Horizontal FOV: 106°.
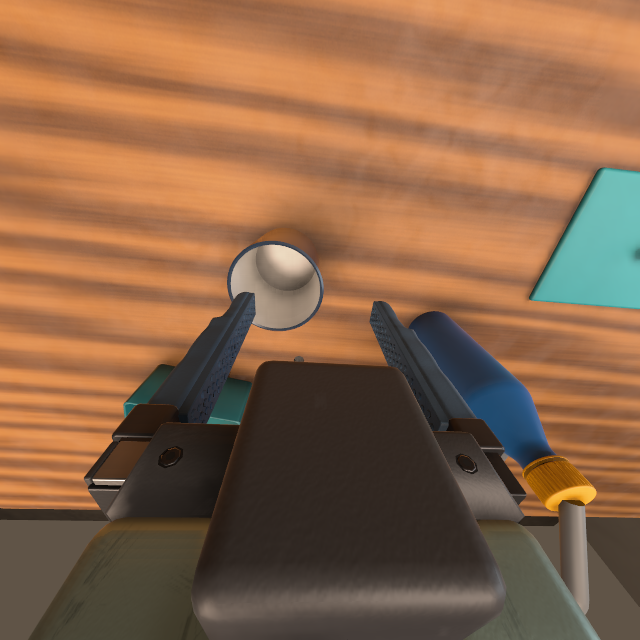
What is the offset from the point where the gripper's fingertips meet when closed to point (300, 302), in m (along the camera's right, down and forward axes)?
(-0.017, -0.010, 0.088)

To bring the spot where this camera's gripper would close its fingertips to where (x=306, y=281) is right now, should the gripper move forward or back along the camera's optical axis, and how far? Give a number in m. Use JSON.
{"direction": "forward", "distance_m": 0.122}

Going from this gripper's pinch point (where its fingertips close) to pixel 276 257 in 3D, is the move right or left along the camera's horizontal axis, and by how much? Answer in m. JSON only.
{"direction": "left", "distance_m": 0.046}

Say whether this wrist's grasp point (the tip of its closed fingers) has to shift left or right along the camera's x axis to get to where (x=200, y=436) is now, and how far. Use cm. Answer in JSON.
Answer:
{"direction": "left", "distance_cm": 2.4}

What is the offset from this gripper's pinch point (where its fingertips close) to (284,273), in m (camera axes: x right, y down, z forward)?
(-0.038, -0.047, 0.117)

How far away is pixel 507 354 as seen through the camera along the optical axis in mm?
359

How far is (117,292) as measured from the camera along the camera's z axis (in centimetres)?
29.7

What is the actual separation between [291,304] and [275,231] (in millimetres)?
75

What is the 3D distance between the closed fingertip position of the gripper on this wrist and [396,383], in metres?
0.125

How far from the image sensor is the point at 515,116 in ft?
0.743

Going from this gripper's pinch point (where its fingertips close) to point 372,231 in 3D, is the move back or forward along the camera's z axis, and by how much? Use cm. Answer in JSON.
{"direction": "forward", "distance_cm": 10.3}

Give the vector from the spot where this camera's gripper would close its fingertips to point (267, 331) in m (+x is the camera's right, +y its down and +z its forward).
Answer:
(-0.068, 0.024, 0.161)

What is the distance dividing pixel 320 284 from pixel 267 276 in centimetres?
11.0

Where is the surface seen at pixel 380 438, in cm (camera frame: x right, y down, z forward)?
(0.9, 1.8, 3.6)

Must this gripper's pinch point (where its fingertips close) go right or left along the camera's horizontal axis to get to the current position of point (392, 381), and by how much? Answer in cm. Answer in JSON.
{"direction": "right", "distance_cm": 1.8}

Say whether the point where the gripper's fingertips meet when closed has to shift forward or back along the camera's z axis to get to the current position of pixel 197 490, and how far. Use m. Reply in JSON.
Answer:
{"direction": "back", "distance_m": 0.121}

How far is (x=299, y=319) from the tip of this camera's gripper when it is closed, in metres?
0.058

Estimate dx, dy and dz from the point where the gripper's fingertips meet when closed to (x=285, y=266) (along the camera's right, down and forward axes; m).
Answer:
(-0.036, -0.054, 0.113)

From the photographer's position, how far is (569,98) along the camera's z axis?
0.221 m
